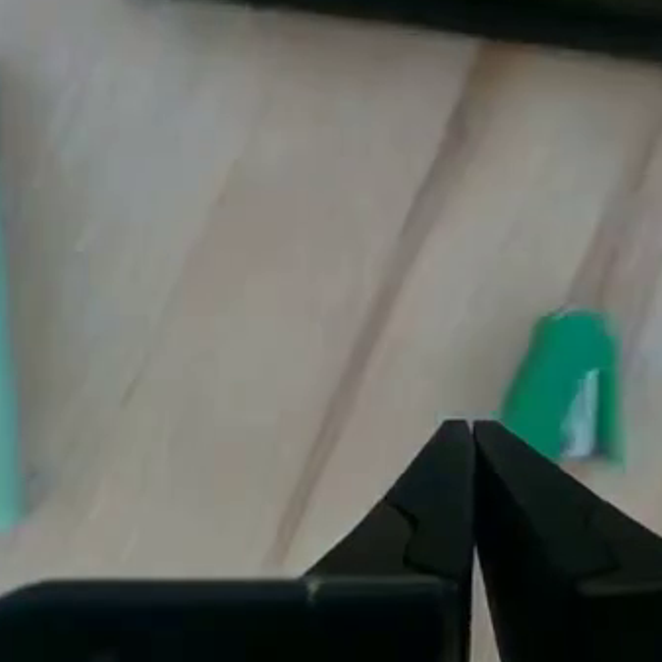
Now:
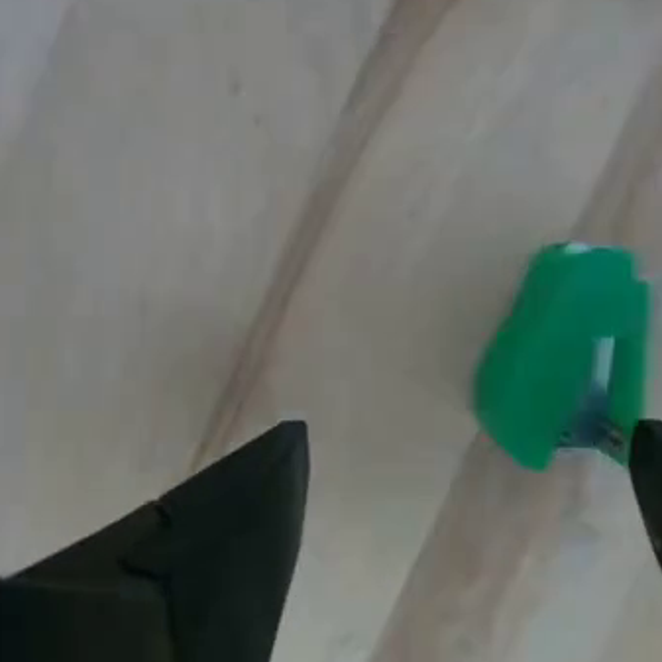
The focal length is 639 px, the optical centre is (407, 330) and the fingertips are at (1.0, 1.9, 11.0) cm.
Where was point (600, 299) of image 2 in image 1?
[579, 350]
